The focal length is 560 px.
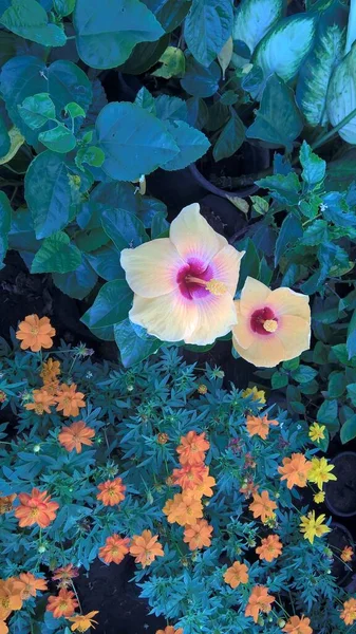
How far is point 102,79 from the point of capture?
119cm

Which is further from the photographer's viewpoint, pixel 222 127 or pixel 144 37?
pixel 222 127

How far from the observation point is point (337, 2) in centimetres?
104

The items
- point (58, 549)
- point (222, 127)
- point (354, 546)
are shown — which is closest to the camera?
point (58, 549)

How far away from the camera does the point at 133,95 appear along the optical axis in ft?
3.78

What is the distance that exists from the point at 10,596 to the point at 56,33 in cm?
81

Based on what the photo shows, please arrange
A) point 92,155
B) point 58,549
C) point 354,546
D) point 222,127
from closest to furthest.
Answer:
point 92,155 < point 58,549 < point 222,127 < point 354,546

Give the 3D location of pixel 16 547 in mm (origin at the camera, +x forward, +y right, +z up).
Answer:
(947, -271, -388)

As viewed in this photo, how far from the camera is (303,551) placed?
3.86ft

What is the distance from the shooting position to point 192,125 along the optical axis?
108 centimetres

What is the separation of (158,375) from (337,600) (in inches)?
29.5

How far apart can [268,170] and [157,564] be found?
2.83 ft

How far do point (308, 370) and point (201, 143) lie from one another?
65 cm

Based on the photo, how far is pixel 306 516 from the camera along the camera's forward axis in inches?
49.9

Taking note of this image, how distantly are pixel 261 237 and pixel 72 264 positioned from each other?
45 centimetres

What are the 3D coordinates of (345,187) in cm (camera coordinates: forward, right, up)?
(110, 33, 25)

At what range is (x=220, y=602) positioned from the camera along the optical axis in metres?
1.08

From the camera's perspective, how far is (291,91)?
3.49 ft

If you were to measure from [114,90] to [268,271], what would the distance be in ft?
1.71

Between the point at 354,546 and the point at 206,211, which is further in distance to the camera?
the point at 354,546

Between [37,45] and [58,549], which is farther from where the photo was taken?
[58,549]

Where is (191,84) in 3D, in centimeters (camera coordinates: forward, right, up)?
(108, 3, 44)

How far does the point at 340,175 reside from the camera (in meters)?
1.13
